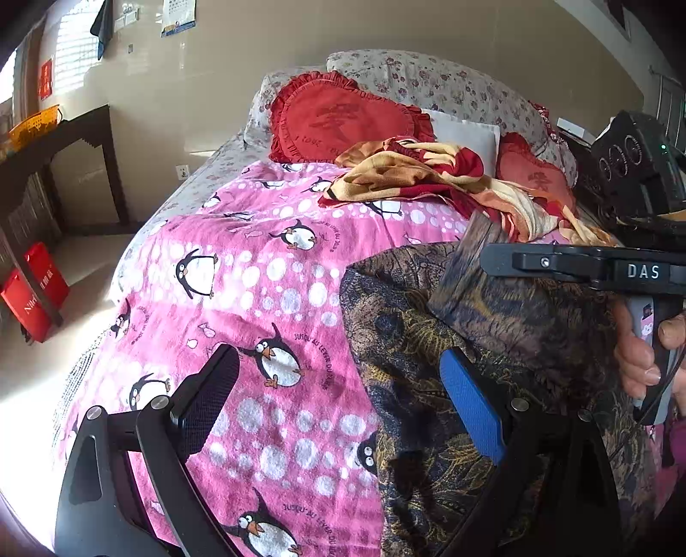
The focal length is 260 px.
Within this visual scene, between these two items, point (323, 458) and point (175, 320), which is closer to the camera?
point (323, 458)

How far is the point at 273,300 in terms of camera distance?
0.223 meters

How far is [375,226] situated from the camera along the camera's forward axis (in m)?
0.283

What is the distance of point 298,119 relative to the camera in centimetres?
60.1

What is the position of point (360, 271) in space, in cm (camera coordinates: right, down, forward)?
(1.8, -0.8, 22.0)

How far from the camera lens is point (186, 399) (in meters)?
0.069

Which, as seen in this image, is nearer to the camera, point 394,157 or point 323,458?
point 323,458

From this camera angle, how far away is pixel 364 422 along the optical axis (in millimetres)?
173

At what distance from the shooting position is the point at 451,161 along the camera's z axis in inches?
12.96

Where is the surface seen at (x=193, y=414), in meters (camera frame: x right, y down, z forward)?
(-0.047, 0.043, 0.067)

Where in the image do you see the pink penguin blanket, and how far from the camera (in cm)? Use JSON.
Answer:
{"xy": [266, 300], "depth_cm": 22.3}

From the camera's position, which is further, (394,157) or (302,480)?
(394,157)

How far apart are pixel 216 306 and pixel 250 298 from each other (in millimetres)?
37

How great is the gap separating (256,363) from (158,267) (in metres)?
0.164

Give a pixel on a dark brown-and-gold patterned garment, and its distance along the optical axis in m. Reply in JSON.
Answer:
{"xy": [423, 403], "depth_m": 0.174}

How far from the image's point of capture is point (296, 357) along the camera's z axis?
0.199 metres

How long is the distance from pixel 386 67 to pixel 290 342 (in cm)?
84.1

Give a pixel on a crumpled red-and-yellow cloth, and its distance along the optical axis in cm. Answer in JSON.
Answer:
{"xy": [428, 180], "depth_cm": 31.1}

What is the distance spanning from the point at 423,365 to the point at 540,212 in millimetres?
388

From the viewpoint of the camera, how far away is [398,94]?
0.650 m
